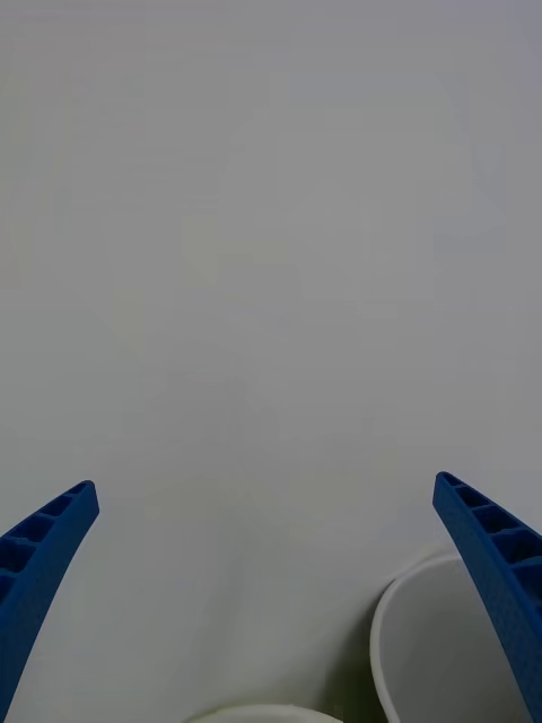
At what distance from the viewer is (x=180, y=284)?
8.20 inches

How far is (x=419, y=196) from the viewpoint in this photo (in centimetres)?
27.7

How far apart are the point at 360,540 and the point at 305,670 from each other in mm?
92

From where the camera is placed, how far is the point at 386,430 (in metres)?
0.290

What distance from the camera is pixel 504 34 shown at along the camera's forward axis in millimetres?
301

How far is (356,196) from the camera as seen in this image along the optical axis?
0.252m

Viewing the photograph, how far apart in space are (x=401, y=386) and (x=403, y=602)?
0.569 feet

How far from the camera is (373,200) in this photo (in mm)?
259

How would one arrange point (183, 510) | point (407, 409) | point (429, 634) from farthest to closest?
point (429, 634)
point (407, 409)
point (183, 510)

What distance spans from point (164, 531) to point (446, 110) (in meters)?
0.300

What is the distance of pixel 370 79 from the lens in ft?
0.825

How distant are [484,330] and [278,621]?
0.244 m

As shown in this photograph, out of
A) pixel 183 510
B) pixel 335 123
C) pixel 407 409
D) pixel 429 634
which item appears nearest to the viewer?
pixel 183 510

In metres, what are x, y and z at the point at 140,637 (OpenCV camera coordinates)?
(-0.062, 0.132, 0.213)

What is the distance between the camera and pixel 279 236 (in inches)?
9.05

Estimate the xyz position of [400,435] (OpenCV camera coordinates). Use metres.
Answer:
(0.088, 0.048, 0.299)

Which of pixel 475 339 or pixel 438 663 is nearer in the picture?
pixel 475 339

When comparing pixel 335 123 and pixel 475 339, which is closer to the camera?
pixel 335 123

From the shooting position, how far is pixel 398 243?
272mm

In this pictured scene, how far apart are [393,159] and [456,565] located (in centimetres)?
30.5

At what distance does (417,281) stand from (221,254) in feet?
0.448

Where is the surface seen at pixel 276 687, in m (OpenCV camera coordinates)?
(0.004, 0.204, 0.278)

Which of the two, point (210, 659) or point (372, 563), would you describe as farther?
point (372, 563)
